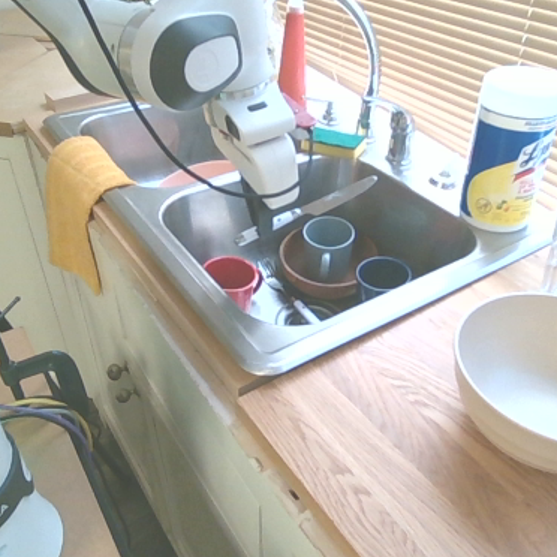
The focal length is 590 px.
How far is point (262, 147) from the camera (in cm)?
63.3
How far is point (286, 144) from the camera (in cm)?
63.8
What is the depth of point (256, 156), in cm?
62.9
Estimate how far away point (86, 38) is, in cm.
56.9
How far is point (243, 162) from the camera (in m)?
0.70
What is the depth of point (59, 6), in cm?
53.5
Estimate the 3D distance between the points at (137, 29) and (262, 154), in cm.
17.4
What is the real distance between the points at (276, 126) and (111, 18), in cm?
19.0
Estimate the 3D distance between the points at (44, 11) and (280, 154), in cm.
26.1
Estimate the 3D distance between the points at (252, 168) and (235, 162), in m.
0.07
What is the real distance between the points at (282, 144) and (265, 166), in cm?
3.1
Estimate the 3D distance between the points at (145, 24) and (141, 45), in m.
0.02
